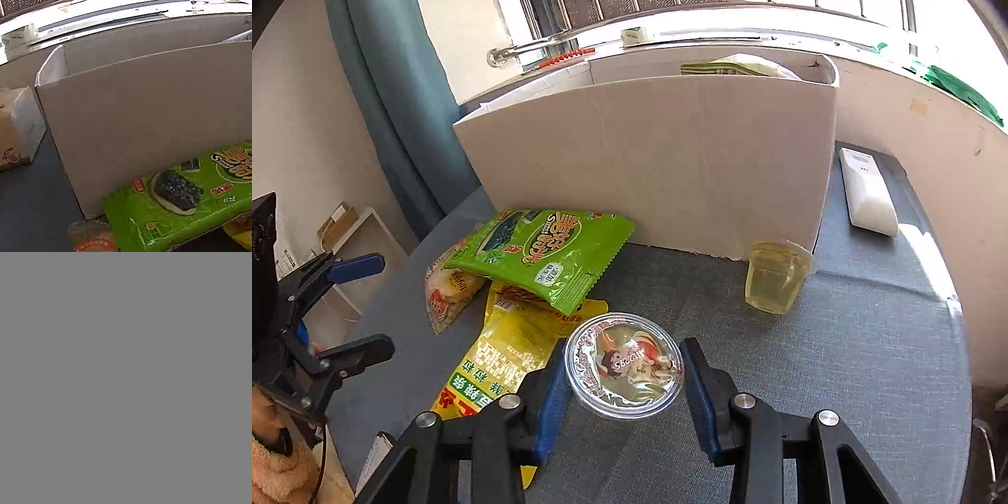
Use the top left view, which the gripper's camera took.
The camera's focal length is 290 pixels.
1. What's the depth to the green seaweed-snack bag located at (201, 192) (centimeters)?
19 centimeters
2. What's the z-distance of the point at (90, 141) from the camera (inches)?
8 inches
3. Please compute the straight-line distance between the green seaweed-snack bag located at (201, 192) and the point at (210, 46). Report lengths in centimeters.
11 centimeters
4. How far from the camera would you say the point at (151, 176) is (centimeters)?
22 centimeters
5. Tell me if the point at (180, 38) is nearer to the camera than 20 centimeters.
no
